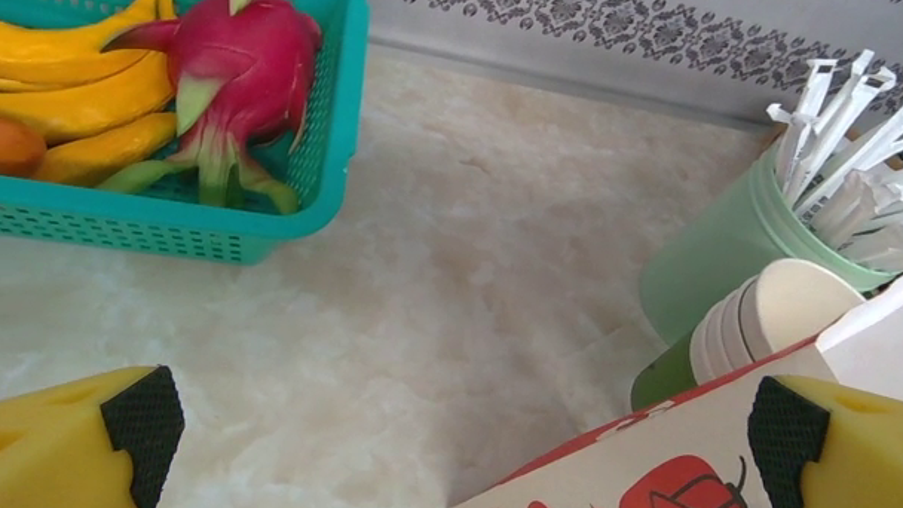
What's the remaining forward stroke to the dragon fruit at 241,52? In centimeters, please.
29.4 cm.
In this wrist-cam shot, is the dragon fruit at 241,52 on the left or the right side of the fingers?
It's left for the dragon fruit at 241,52.
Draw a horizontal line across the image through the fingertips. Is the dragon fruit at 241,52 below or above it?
In the image, the dragon fruit at 241,52 is above the fingertips.
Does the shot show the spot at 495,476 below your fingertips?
Yes.
